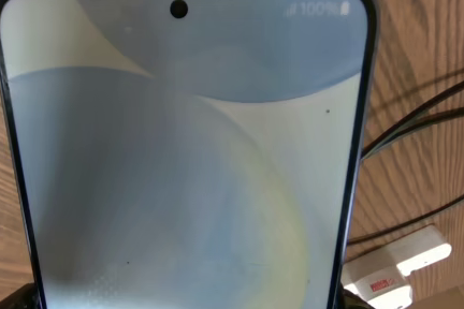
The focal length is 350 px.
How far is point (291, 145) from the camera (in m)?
0.074
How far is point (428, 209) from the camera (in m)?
0.342
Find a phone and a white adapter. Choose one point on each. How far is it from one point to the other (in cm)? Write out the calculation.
Phone: pixel (184, 90), depth ≈ 7.1 cm
White adapter: pixel (375, 273), depth ≈ 37.2 cm
Difference in the image plane ≈ 22.9 cm
Depth difference = 37.2 − 7.1 = 30.1 cm
Distance = √(difference in the image plane² + depth difference²) = √(22.9² + 30.1²) = 37.8 cm
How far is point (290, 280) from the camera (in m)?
0.084
